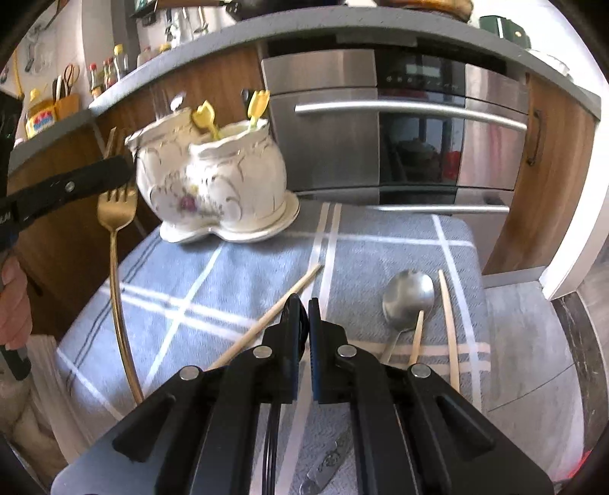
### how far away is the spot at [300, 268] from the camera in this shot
21.7 centimeters

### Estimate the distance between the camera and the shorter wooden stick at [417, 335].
14.1 centimeters

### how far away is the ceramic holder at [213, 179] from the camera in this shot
18.8 centimeters

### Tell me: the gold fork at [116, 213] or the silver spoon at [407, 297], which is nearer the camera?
The gold fork

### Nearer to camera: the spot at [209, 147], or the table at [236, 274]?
The spot at [209, 147]

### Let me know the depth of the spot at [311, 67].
32.1 centimeters

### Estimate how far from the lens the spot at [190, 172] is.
19.9 centimeters

